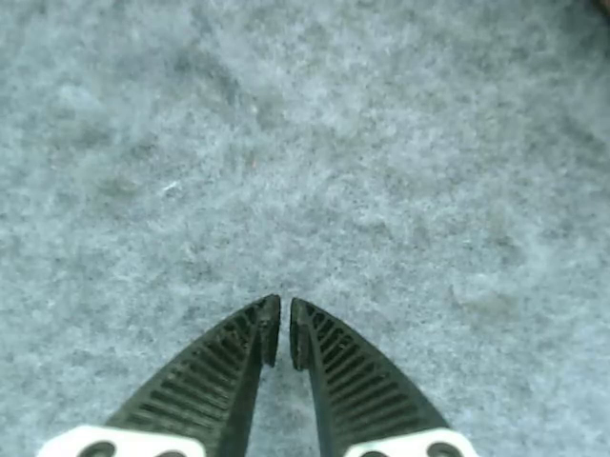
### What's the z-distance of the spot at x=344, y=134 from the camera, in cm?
I'd say 13.4 centimetres.

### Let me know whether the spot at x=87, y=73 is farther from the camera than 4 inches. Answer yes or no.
Yes.

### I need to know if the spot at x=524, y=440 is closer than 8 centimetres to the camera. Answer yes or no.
No.

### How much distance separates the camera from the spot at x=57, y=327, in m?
Maybe 0.136 metres.

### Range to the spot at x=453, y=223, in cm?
12.9 centimetres from the camera.

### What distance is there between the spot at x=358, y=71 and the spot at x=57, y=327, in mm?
About 125 millimetres apart.

